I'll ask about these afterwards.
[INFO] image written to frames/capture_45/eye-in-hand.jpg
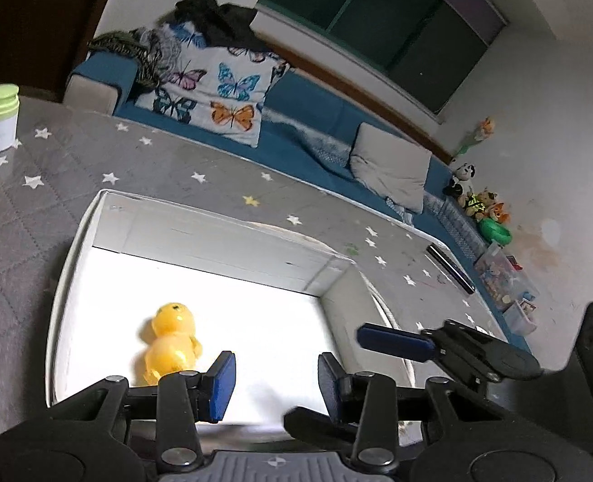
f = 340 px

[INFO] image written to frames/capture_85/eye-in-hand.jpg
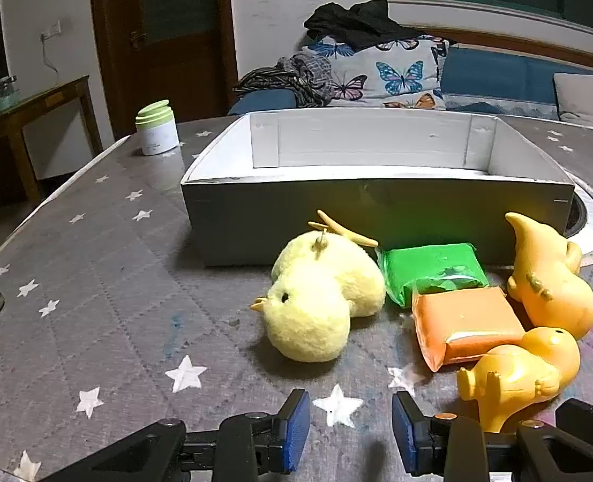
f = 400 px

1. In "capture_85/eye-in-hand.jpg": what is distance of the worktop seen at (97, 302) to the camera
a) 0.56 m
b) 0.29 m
b
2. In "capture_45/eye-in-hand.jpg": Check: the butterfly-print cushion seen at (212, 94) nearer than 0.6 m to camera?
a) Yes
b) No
b
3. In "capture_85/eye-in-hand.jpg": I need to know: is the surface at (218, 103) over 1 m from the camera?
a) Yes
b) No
a
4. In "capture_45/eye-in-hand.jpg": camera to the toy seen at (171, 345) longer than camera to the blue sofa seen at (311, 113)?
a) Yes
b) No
b
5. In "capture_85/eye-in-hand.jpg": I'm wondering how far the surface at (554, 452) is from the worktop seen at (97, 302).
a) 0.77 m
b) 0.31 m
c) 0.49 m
b
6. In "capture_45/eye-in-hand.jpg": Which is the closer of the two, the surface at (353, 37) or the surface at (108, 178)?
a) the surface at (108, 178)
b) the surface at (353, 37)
a
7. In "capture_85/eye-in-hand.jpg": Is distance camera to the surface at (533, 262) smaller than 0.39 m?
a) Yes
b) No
a
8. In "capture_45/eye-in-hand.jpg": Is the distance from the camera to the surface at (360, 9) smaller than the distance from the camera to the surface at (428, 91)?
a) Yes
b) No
a
